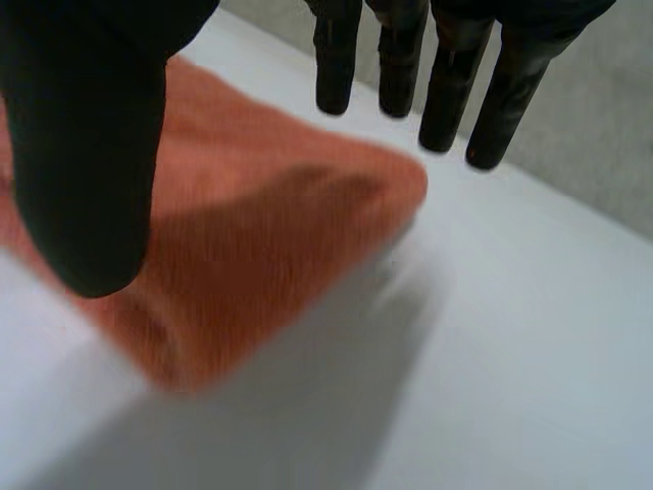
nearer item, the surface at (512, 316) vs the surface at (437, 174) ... surface at (512, 316)
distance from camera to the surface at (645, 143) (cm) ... 52.3
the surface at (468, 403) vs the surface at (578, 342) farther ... surface at (578, 342)
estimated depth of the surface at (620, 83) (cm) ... 51.5
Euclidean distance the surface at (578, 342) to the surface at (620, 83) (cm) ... 45.4
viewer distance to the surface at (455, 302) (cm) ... 21.7
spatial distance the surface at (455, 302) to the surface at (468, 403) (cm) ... 6.4
